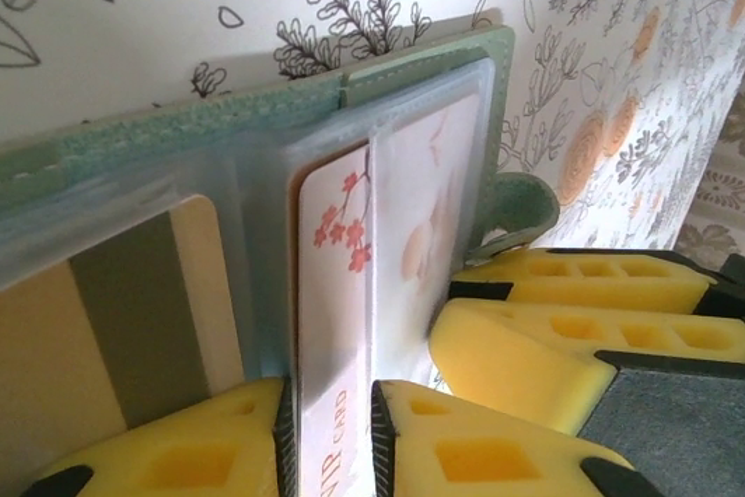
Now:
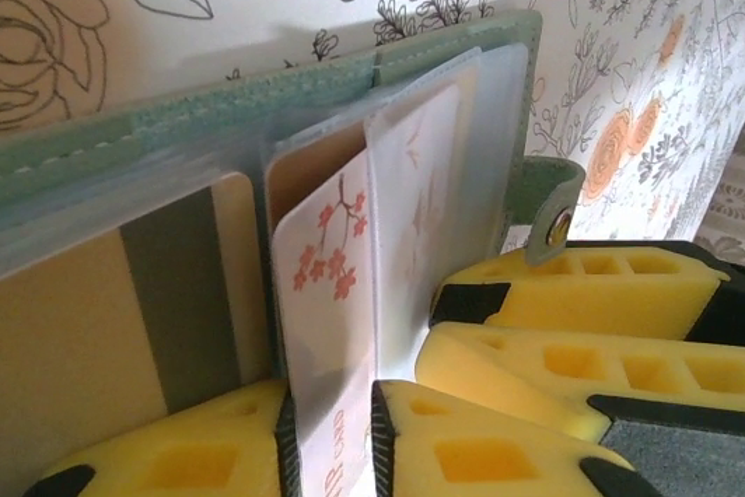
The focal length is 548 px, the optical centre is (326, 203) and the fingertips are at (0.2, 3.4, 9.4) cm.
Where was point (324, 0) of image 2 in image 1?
[200, 29]
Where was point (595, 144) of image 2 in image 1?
[566, 151]
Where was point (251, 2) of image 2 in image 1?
[94, 39]
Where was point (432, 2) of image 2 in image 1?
[349, 18]
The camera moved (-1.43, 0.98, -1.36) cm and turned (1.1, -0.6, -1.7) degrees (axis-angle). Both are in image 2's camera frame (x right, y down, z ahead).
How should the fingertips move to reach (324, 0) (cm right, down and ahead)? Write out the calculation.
Same point in image 1: (200, 29)
Lens distortion: small
With the camera's turn undone = (200, 29) rotated by (-1.1, 0.6, 1.7) degrees = (212, 37)
Disparity in x = 212 - 324 = -112 px
Pixels from centre = 212 - 326 = -114 px
Depth = (focal length × move right - pixels from centre × move ahead) / disparity = (548 × (-1.43) - (-114) × (-1.36)) / (-112) = (-783.64 - 155.04) / (-112) = -938.68 / (-112) = 8.4 cm
Right of the camera = (x - centre x) × depth / focal length = (324 - 326) × 8.4 / 548 = 0.0 cm
Down from the camera = (y - centre y) × depth / focal length = (0 - 203) × 8.4 / 548 = -3.1 cm
Offset = (right, down, depth) - fingertips = (0.0, -3.1, 8.4) - (0.2, 3.4, 9.4) = (-0.2, -6.5, -1.0) cm
Would closing now pinch that exact spot? no
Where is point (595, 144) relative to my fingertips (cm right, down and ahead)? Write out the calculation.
Same point in image 1: (566, 151)
Lens distortion: small
With the camera's turn undone = (566, 151) rotated by (-1.1, 0.6, 1.7) degrees = (574, 169)
Disparity in y = 169 - 144 = 25 px
Pixels from centre = 169 - 203 = -34 px
Depth = (focal length × move down - pixels from centre × move ahead) / disparity = (548 × 0.98 - (-34) × (-1.36)) / 25 = (537.04 - 46.24) / 25 = 490.8 / 25 = 19.6 cm
Right of the camera = (x - centre x) × depth / focal length = (595 - 326) × 19.6 / 548 = 9.6 cm
Down from the camera = (y - centre y) × depth / focal length = (144 - 203) × 19.6 / 548 = -2.1 cm
Offset = (right, down, depth) - fingertips = (9.6, -2.1, 19.6) - (0.2, 3.4, 9.4) = (9.4, -5.5, 10.2) cm
Would closing now pinch that exact spot? no
